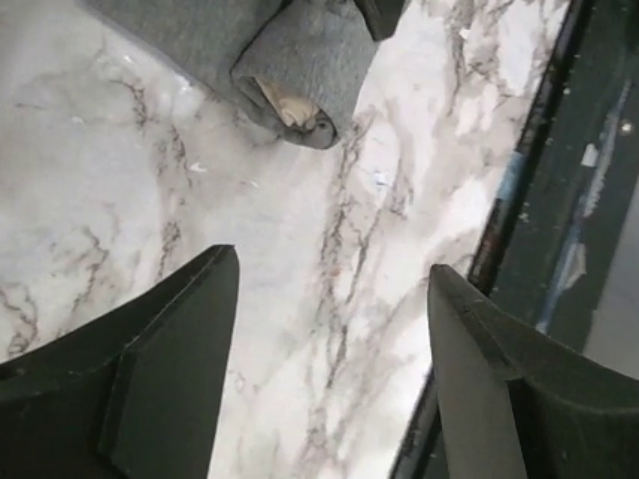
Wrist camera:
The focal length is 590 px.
Which is the more faraway one, the spot at [508, 42] or the spot at [148, 449]? Tell me briefly. The spot at [508, 42] is the farther one.
Is the spot at [47, 129] further back in the scene than the spot at [462, 451]? Yes or no? yes
how far between the spot at [66, 249] and the spot at [47, 129]
Tell me briefly. It's about 4.1 cm.
